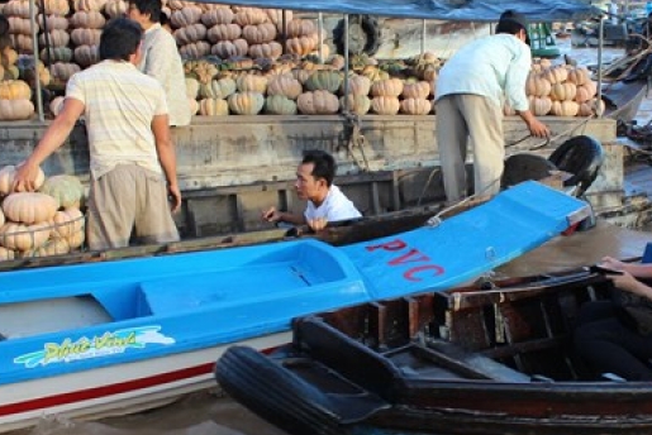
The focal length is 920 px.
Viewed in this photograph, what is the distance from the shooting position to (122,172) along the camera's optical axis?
6.07 m

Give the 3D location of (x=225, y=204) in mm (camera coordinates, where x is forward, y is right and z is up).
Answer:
(8247, -869, 112)

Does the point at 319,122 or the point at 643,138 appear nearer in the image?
the point at 319,122

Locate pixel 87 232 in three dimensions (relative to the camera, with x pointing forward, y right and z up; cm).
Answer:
(636, -158, -10)

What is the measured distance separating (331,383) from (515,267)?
5.21m

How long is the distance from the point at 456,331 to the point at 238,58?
28.0ft

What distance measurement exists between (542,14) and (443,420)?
21.4 ft

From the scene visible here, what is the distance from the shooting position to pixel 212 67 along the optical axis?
33.6 ft

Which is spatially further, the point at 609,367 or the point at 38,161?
the point at 38,161

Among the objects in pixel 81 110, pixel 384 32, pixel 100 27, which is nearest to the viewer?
pixel 81 110

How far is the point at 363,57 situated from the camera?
11.7 m

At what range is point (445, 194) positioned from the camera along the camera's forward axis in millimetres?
8949

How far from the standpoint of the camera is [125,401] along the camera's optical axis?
5.32 metres

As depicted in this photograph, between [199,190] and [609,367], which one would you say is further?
[199,190]

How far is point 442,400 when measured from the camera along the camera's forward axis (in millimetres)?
3724

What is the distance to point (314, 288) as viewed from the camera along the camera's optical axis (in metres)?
5.52

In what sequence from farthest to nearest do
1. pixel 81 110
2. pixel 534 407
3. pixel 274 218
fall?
pixel 274 218
pixel 81 110
pixel 534 407

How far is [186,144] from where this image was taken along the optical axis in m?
9.56

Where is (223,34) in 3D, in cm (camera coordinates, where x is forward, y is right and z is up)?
(1306, -139, 252)

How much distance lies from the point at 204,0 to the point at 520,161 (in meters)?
3.10

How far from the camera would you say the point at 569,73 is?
35.0ft

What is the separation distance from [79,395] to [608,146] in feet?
23.7

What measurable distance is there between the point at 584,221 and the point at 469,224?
871 millimetres
